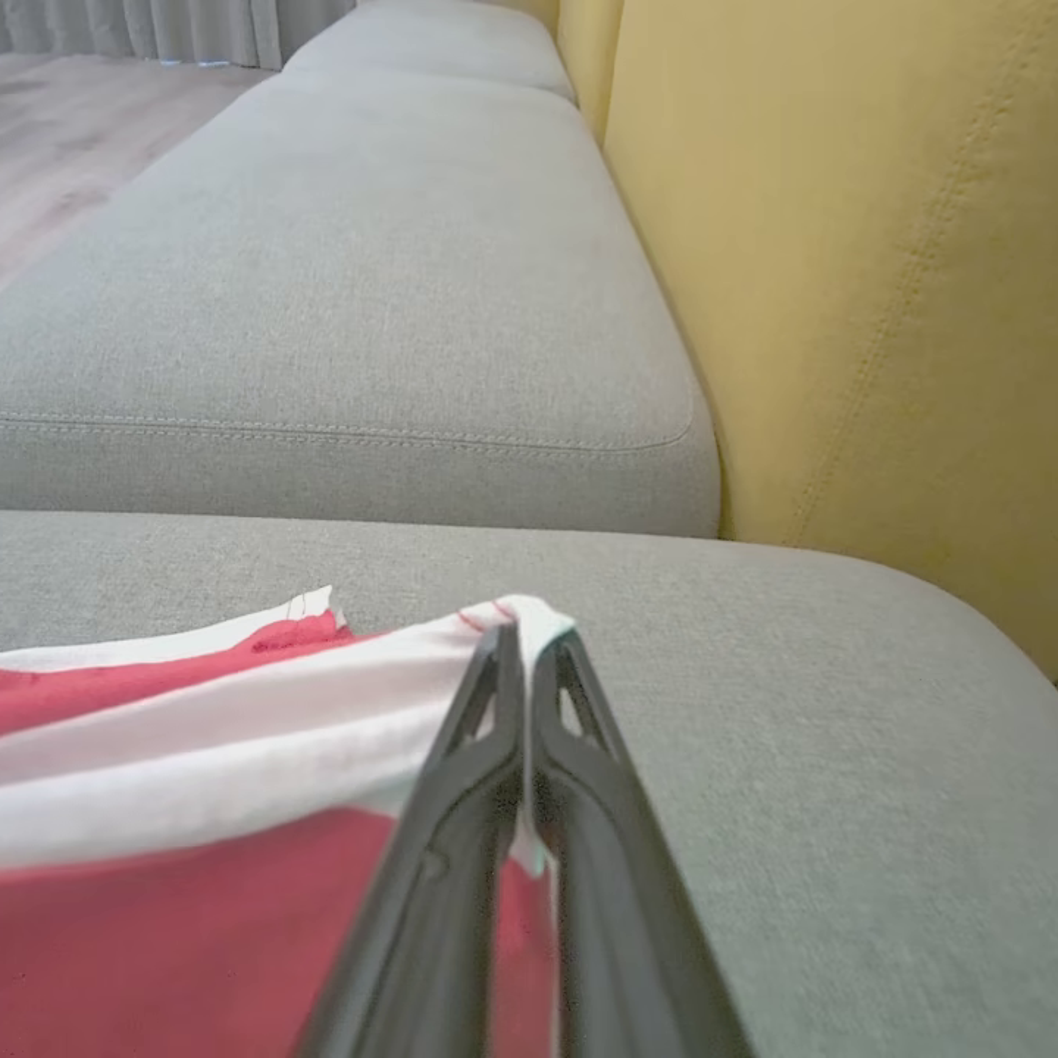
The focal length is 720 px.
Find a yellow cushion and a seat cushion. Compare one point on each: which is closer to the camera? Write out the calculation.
Yellow cushion: pixel (1045, 225), depth ≈ 32.8 cm
Seat cushion: pixel (340, 332), depth ≈ 49.1 cm
Depths: 32.8 < 49.1
Answer: yellow cushion
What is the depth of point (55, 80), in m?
2.46
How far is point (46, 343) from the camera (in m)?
0.47
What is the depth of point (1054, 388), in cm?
38.1
